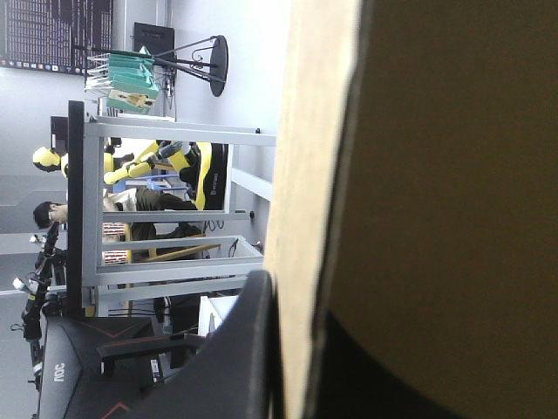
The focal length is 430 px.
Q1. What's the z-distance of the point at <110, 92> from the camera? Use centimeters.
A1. 329.4 centimeters.

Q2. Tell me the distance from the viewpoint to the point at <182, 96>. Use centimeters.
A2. 472.5 centimeters.

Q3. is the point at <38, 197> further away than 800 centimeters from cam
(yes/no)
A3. No.

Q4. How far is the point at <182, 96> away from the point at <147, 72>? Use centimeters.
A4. 137.8 centimeters.

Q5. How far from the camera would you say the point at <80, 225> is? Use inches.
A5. 61.7 inches.

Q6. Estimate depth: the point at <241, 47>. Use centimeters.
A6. 326.3 centimeters.

